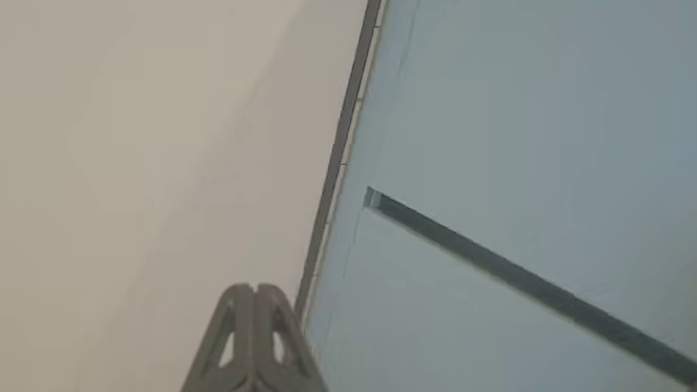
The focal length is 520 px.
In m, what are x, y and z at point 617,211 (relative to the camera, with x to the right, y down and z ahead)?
(0.254, 0.016, 0.534)

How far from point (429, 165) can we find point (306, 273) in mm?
322

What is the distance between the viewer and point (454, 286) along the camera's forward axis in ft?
2.227

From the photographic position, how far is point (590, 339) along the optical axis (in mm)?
558

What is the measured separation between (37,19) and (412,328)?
59.8 centimetres

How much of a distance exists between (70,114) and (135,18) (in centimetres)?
13.1

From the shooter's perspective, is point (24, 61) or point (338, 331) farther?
point (338, 331)

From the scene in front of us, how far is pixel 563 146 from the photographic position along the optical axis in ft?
1.870

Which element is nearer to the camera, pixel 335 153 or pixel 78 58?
pixel 78 58

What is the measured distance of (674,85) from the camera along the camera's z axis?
49.4 centimetres

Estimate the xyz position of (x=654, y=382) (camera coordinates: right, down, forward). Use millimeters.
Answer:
(288, 178, 517)

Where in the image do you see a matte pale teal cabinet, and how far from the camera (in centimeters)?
(597, 86), 54.2 centimeters

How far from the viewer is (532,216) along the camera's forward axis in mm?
597

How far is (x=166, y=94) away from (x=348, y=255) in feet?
1.217

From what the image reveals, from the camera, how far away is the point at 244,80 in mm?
688

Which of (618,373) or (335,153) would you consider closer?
(618,373)

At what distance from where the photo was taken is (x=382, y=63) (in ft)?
2.442

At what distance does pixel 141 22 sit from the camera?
570 millimetres
